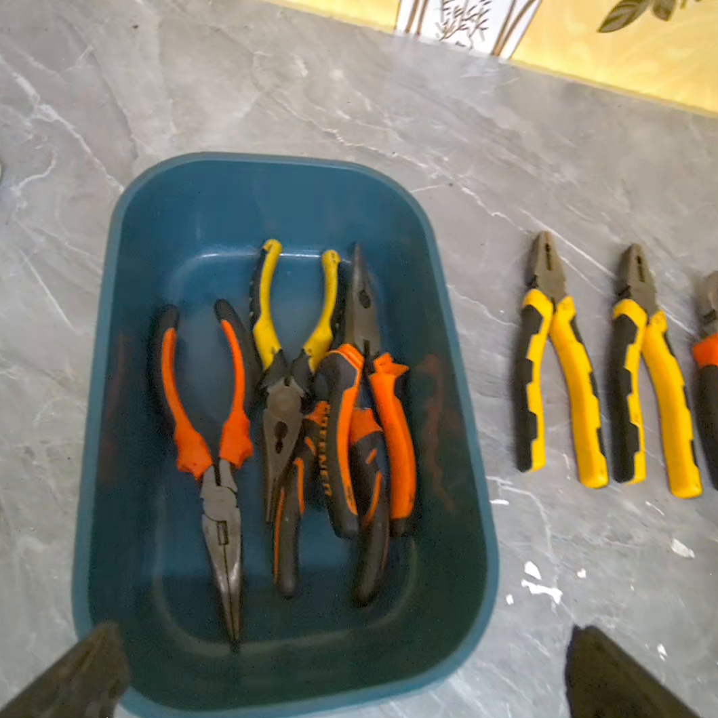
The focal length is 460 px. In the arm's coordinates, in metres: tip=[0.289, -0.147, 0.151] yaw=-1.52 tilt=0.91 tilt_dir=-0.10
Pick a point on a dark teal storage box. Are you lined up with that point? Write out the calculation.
Dark teal storage box: pixel (324, 653)
Where the gripper would land if lowered vertically: (285, 629)
Offset right in the picture ≈ 0.020 m
Offset up in the picture ≈ -0.010 m
Picture right, in the arm's axes = (cos(yaw), sin(yaw)) = (cos(-1.52), sin(-1.52)) = (0.051, -0.999)
Picture up, in the arm's axes = (-sin(yaw), cos(yaw)) = (0.999, 0.051)
Move = offset right × picture right + offset up × picture up = 0.020 × (0.051, -0.999) + (-0.010) × (0.999, 0.051) = (-0.009, -0.020) m
Goal = tip + move = (0.289, -0.147) + (-0.009, -0.020) = (0.280, -0.167) m
Length of the move = √((-0.009)² + (-0.020)²) = 0.022 m
Lined up (within 0.02 m)? 0.022 ≥ 0.02, so no
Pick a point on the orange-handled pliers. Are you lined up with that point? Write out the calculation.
Orange-handled pliers: pixel (211, 470)
Where the gripper would land if lowered vertically: (285, 629)
Offset right in the picture ≈ -0.042 m
Offset up in the picture ≈ 0.068 m
Picture right, in the arm's axes = (cos(yaw), sin(yaw)) = (cos(-1.52), sin(-1.52)) = (0.051, -0.999)
Picture up, in the arm's axes = (-sin(yaw), cos(yaw)) = (0.999, 0.051)
Move = offset right × picture right + offset up × picture up = -0.042 × (0.051, -0.999) + 0.068 × (0.999, 0.051) = (0.066, 0.045) m
Goal = tip + move = (0.289, -0.147) + (0.066, 0.045) = (0.355, -0.102) m
Length of the move = √(0.066² + 0.045²) = 0.080 m
Lined up (within 0.02 m)? 0.080 ≥ 0.02, so no
